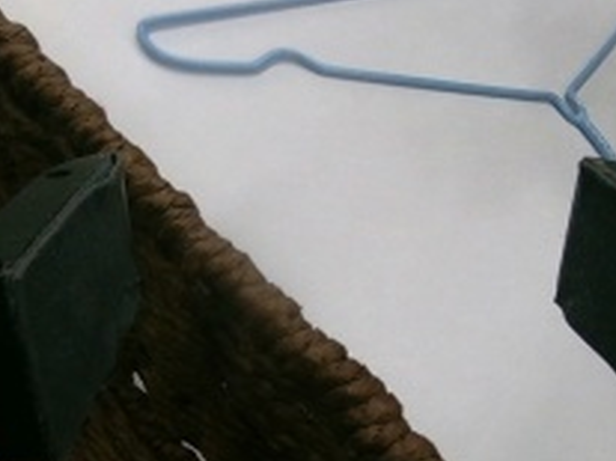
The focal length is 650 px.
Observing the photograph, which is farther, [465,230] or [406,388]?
[465,230]

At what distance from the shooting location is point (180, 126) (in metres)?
0.279

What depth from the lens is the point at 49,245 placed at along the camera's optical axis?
0.265 ft

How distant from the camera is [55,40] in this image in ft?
0.949

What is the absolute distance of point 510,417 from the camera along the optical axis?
0.238 meters

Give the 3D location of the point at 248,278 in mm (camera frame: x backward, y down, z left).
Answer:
(-110, 8, 10)

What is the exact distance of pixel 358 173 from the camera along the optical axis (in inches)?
11.31

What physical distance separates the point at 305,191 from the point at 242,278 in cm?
16.7

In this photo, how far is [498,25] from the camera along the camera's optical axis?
37.3 cm

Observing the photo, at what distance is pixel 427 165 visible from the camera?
0.984ft

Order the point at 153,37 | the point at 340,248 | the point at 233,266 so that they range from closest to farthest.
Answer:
1. the point at 233,266
2. the point at 340,248
3. the point at 153,37

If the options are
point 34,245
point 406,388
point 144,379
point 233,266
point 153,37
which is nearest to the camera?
point 34,245

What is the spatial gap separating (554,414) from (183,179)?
0.566 feet

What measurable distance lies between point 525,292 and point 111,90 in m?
0.197

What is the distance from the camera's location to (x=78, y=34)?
29.4cm

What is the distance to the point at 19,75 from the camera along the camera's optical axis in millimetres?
127

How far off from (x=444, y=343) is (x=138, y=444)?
0.120 m

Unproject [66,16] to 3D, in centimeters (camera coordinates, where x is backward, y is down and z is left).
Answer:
(-29.9, -9.7, 11.0)

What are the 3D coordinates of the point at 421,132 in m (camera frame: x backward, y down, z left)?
(-0.311, -0.047, -0.054)

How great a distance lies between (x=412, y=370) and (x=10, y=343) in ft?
0.605

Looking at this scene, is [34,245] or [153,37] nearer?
[34,245]

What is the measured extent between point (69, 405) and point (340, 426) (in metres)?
0.043

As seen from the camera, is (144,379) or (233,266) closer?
(233,266)
